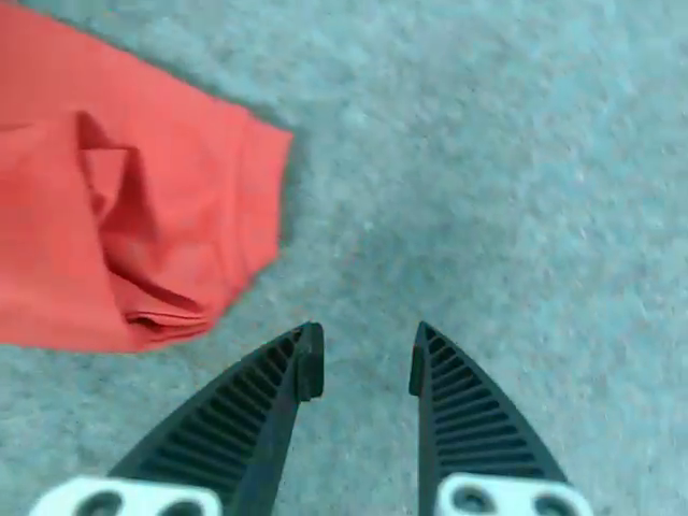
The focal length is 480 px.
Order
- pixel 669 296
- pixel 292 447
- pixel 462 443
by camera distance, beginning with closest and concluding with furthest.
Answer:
1. pixel 462 443
2. pixel 292 447
3. pixel 669 296

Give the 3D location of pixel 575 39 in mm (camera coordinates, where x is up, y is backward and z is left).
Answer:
(118, -263, -119)

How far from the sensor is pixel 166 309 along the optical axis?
16.4 cm

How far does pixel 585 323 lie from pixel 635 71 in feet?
0.48

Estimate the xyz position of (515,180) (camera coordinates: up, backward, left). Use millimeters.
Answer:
(40, -251, -83)

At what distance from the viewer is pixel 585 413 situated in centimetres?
26.2

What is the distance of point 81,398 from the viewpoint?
19.4 cm

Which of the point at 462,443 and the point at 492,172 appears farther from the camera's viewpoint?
the point at 492,172

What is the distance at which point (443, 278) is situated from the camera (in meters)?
0.24

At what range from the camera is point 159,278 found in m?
0.17

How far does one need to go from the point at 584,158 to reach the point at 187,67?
205 mm

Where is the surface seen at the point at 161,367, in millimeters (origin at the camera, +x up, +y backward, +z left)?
(-45, -202, 80)

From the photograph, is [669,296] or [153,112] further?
[669,296]

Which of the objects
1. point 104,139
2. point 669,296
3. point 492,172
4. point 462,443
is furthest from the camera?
point 669,296

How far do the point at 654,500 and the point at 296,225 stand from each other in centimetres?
25.5

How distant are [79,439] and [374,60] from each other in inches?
8.16

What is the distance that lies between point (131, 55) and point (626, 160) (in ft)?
0.84

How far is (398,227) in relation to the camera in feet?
0.76

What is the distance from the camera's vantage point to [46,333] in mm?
150

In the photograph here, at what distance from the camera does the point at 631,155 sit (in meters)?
0.27

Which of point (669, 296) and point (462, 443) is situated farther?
point (669, 296)

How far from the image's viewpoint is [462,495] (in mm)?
73

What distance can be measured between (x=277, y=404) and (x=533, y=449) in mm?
51
